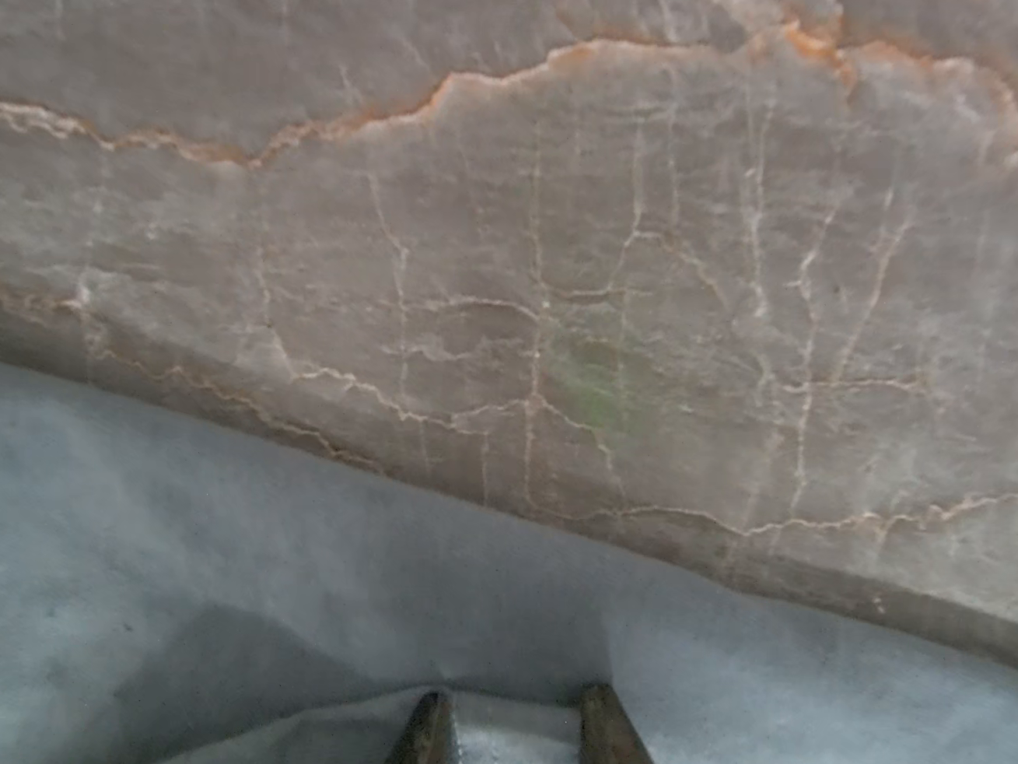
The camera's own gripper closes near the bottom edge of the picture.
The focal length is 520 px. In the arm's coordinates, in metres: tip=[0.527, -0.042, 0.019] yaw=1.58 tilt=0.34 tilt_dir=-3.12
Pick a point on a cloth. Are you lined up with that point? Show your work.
Cloth: pixel (115, 623)
Spot straight below the gripper: (511, 734)
Gap right in the image ≈ -0.067 m
Gap up in the image ≈ 0.021 m
Image right, in the arm's axes = (cos(yaw), sin(yaw)) = (cos(1.58), sin(1.58)) = (-0.009, 1.000)
Image up, in the arm's axes = (-sin(yaw), cos(yaw)) = (-1.000, -0.009)
Move = gap right × image right + gap up × image up = -0.067 × (-0.009, 1.000) + 0.021 × (-1.000, -0.009) = (-0.020, -0.067) m
New position = tip + move = (0.527, -0.042) + (-0.020, -0.067) = (0.507, -0.109) m
Length of the move = √((-0.020)² + (-0.067)²) = 0.070 m
Lined up (within 0.02 m)? 0.070 ≥ 0.02, so no
